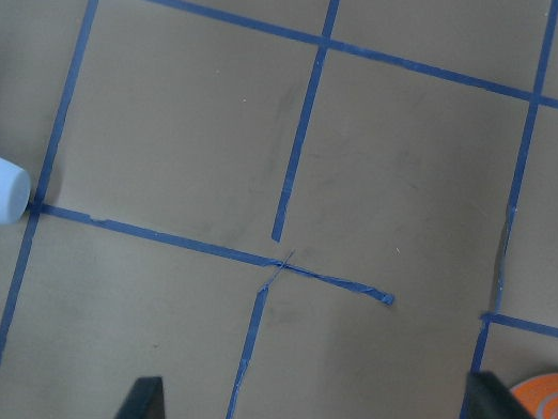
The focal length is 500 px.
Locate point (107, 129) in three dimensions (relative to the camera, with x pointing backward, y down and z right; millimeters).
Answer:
(-508, -82, -176)

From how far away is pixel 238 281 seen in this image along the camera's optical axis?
1.683ft

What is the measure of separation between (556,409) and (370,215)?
0.881ft

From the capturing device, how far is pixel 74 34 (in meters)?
0.51

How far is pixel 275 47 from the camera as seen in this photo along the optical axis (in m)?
0.52

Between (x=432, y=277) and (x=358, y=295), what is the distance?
0.08 meters

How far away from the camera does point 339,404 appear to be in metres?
0.52

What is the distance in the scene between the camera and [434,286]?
0.53 meters

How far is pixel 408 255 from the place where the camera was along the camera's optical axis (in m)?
0.52

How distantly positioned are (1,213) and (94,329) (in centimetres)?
14.6

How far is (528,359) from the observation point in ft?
1.74

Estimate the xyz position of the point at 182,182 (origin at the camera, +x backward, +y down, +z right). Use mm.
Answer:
(-511, -28, -100)

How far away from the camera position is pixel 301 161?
519 millimetres

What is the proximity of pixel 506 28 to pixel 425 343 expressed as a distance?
34.8 centimetres

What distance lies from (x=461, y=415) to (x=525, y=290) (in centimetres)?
14.9

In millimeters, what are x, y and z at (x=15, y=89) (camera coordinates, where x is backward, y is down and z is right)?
(-503, -123, -269)

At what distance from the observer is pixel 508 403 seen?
0.12 m

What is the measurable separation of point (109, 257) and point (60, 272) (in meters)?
0.05
